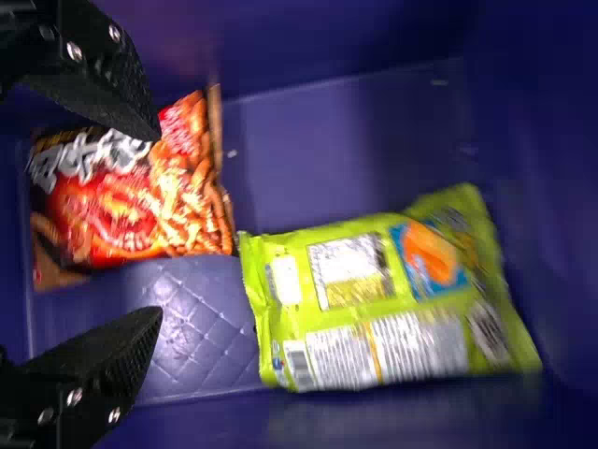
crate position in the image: (347, 112)
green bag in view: true
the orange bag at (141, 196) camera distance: 33.8cm
